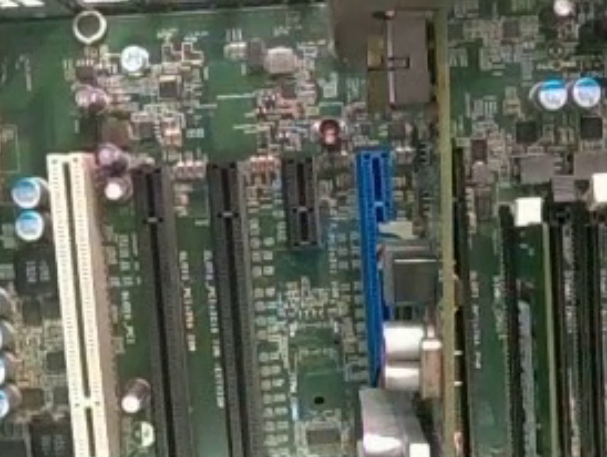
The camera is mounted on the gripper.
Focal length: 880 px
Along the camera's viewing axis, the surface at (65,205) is 9.3 inches out.
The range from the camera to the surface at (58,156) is 9.2 inches.
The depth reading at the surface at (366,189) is 9.4 inches.
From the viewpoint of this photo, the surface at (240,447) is 9.7 inches away.
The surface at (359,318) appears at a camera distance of 9.7 inches.
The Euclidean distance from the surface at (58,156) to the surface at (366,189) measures 3.2 inches.
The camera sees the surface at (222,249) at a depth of 9.6 inches.
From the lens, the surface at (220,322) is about 9.7 inches away.
